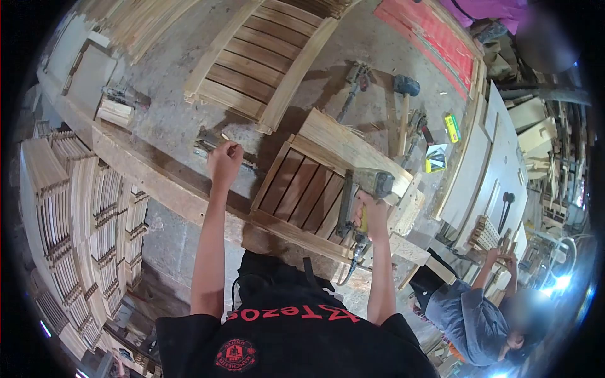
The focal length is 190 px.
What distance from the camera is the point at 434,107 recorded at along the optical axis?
639 mm

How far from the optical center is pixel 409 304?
1.888 m

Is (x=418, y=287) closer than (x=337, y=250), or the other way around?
(x=337, y=250)

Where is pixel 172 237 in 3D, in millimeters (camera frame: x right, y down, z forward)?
(-1132, 396, 1305)

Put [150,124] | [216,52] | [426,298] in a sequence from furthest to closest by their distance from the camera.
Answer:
[426,298] > [150,124] > [216,52]

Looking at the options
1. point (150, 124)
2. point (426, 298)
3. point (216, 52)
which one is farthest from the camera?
point (426, 298)

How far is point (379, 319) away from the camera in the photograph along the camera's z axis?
1.189 ft

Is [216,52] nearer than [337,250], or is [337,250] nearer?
[216,52]

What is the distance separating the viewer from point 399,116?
621 mm

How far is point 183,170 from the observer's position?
545 millimetres

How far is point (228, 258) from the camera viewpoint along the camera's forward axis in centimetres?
138.3

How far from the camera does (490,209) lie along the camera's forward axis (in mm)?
759

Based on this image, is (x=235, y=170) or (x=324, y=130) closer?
(x=235, y=170)

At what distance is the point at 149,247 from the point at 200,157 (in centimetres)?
136.7

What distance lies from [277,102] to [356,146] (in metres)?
0.269

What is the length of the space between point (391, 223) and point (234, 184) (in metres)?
0.567

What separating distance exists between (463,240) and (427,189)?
43.1 centimetres

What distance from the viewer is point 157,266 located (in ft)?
4.195

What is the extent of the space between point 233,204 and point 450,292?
44.71 inches

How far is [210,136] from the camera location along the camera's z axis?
0.538 metres

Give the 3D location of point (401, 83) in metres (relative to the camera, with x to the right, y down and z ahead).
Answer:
(0.323, -0.370, 0.538)

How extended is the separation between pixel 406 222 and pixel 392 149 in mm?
289

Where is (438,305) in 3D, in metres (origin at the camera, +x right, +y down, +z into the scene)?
(0.683, 0.598, 0.706)
